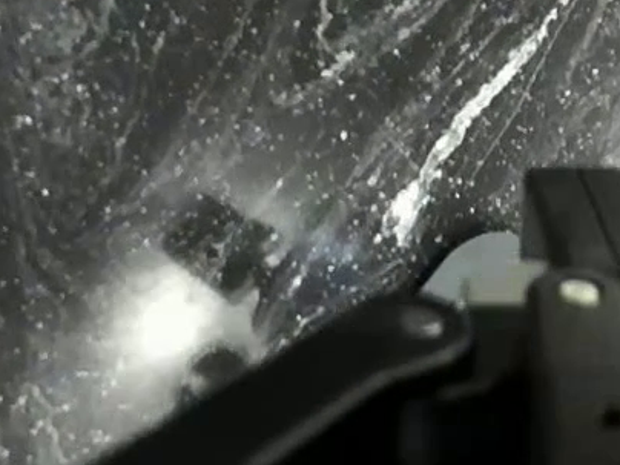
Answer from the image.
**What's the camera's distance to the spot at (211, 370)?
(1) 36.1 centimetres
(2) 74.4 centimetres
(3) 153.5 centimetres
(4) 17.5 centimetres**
1

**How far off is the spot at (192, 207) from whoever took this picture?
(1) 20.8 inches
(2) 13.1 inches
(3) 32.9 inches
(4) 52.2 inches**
2

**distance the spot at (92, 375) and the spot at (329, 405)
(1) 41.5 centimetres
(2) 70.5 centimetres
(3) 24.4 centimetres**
3

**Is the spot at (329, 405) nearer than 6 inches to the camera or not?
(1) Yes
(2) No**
1

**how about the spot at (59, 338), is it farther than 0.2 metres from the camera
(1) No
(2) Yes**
2

